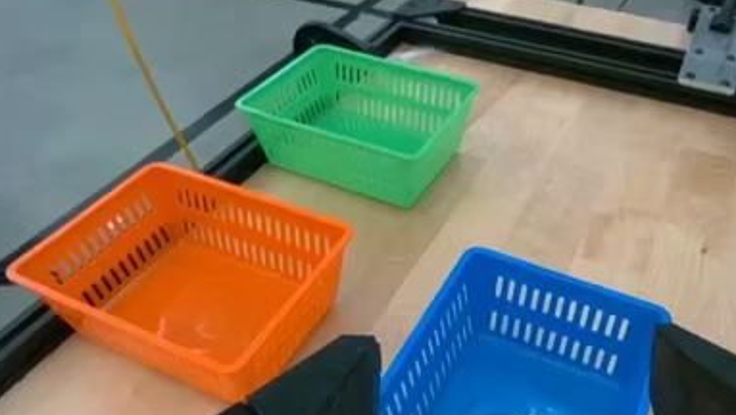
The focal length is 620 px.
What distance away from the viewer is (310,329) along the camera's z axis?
366 millimetres

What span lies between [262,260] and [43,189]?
1.728m

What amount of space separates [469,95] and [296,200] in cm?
15.0

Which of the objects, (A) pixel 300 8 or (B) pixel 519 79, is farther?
(A) pixel 300 8

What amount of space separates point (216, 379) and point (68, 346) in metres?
0.121

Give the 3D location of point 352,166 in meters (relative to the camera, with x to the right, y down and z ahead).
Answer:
(-0.009, -0.029, 0.449)

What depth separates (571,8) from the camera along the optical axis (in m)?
0.681

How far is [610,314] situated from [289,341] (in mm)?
170

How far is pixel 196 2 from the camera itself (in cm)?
288.5

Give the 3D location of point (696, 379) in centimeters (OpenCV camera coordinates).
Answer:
(4.6, 2.4, 8.2)

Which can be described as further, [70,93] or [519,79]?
[70,93]

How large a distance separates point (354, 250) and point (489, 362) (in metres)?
0.126

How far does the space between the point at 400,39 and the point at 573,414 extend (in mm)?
438

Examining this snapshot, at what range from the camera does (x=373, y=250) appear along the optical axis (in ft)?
1.388

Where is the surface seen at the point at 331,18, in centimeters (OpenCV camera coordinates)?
(-14.4, -79.7, 271.3)

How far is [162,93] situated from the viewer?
2296 millimetres

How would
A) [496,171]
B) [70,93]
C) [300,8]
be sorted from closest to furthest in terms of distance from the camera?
[496,171], [70,93], [300,8]

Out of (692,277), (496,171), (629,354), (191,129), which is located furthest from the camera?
(191,129)

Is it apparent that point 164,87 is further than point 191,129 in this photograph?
Yes

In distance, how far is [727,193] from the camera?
0.440 m

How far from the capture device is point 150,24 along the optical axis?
2748mm

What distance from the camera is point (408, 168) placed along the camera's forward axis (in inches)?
16.57

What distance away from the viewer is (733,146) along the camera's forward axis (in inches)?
19.02
